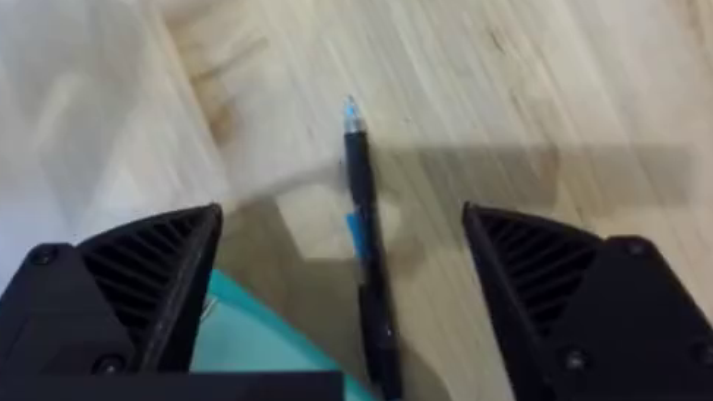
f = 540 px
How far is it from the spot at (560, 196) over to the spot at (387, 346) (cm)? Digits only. 11
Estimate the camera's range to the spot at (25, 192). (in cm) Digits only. 28
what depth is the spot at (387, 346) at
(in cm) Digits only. 26
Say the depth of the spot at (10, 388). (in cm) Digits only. 12
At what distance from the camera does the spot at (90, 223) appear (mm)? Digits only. 276
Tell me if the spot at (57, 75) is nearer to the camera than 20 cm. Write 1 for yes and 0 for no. 0
